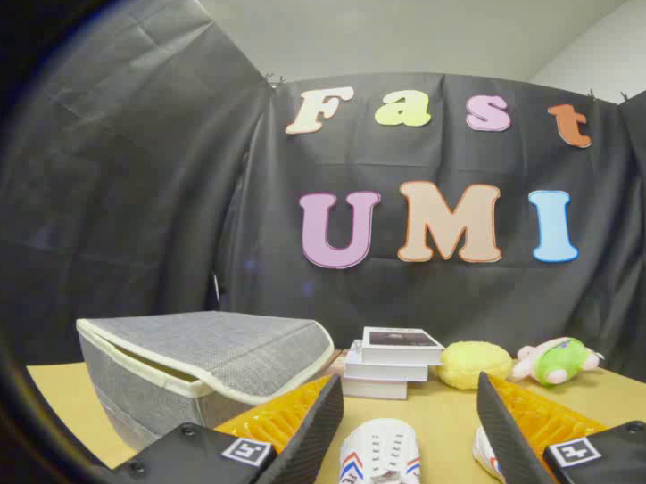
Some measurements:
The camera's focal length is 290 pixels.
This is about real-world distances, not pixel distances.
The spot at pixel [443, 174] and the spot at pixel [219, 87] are 46 in apart.
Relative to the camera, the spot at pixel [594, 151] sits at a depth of 33 in.
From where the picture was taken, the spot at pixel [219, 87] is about 46 in away.
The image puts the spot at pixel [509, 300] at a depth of 34 in.
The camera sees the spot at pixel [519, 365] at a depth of 20 in.
